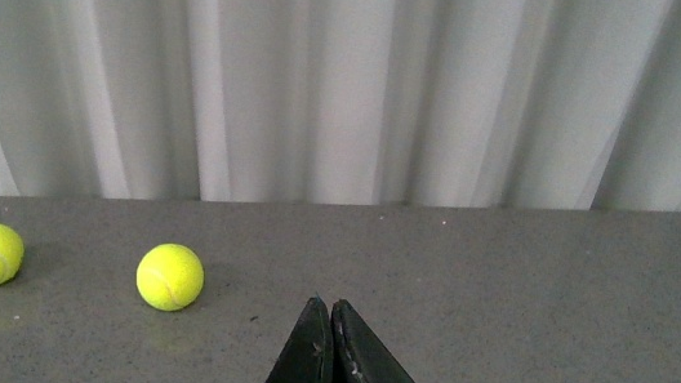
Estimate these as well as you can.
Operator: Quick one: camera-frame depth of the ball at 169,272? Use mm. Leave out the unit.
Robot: 499
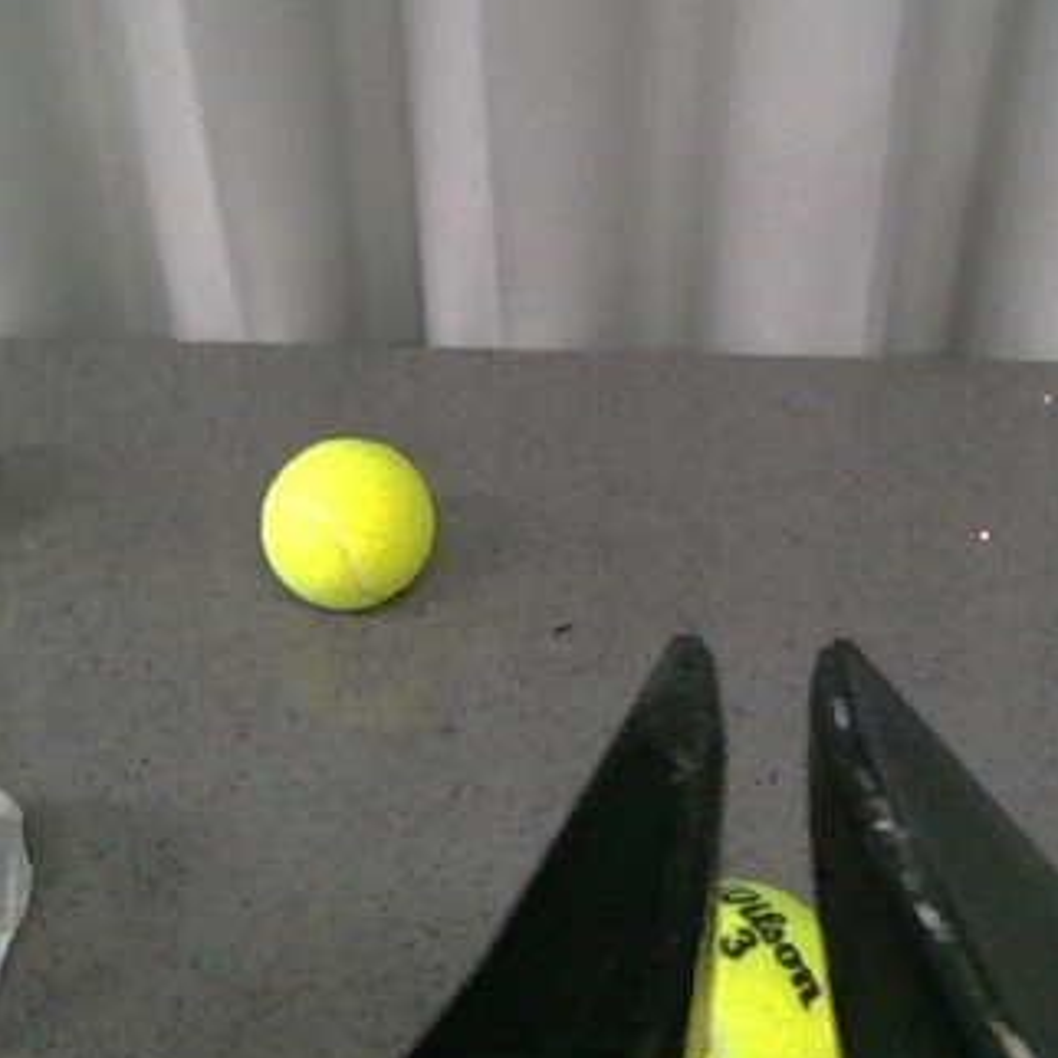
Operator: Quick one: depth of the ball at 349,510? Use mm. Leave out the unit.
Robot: 497
